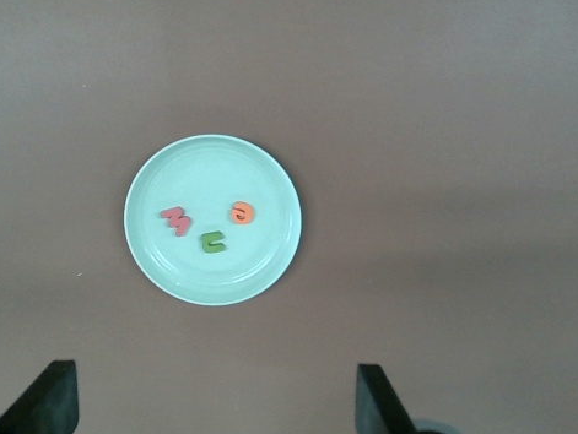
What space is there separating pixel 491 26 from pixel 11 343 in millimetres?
678

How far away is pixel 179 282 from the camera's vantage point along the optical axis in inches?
21.91

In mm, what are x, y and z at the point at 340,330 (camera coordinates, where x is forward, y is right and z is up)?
(596, 62, -139)

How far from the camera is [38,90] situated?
1.654 feet

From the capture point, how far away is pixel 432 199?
563 millimetres

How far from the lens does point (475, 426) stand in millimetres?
639

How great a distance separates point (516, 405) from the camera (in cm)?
63.5

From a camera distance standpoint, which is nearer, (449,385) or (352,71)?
(352,71)

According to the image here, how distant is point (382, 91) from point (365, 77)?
0.024m

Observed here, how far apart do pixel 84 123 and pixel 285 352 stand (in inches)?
14.39

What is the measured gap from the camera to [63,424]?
0.447 feet

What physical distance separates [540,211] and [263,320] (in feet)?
1.153

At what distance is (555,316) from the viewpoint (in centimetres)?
60.8

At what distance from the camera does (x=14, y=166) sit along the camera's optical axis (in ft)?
1.714

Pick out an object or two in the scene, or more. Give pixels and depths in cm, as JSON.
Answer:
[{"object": "green plate", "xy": [212, 220], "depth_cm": 54.8}]

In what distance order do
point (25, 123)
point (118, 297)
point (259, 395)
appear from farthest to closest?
point (259, 395)
point (118, 297)
point (25, 123)

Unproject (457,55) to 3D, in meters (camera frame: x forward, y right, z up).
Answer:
(0.525, 0.182, 0.176)

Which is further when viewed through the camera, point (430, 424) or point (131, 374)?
point (430, 424)
